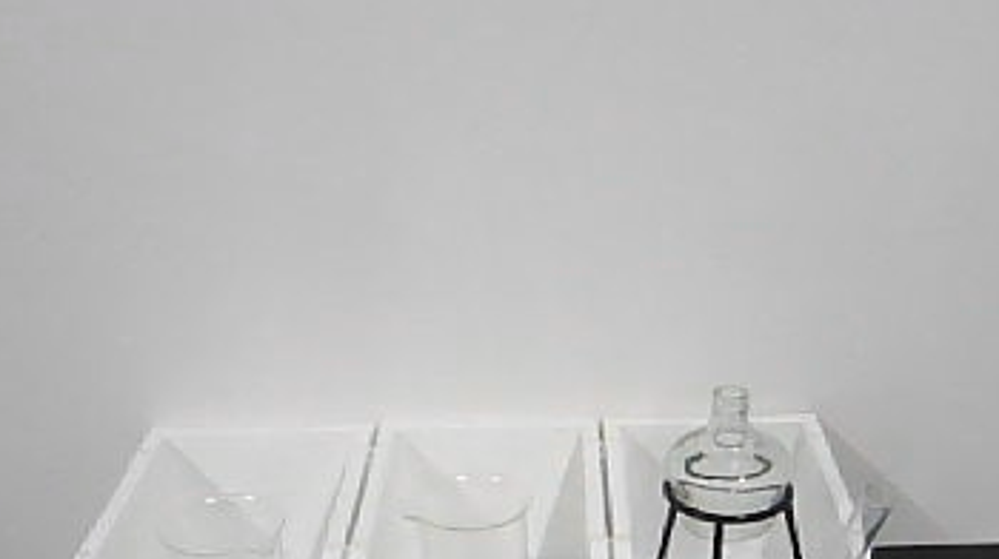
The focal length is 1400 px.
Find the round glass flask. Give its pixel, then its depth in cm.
(729, 483), 89.3 cm
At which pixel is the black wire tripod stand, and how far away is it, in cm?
(720, 517), 86.5 cm
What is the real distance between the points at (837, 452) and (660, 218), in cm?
21.7
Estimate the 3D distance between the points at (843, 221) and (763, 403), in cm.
14.3
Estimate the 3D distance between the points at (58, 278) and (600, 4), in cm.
40.4
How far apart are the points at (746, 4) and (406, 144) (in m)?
0.236
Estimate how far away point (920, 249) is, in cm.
96.0
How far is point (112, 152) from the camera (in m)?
0.910
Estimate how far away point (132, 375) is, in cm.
97.1
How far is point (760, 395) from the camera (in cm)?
100.1
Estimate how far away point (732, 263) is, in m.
0.962
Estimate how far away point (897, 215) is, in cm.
95.2
